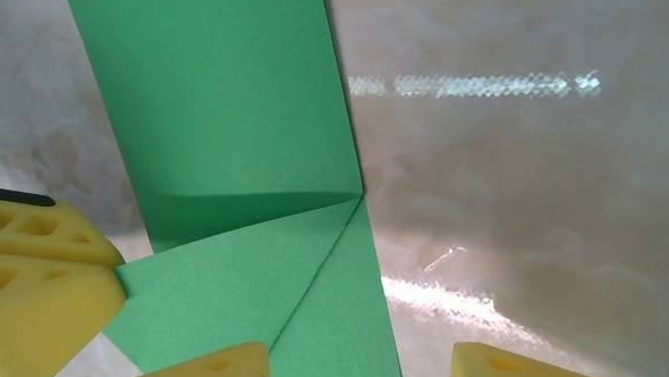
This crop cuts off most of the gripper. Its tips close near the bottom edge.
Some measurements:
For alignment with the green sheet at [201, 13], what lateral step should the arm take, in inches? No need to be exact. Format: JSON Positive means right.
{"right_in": -2}
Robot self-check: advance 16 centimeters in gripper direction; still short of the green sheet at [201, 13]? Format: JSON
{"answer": false}
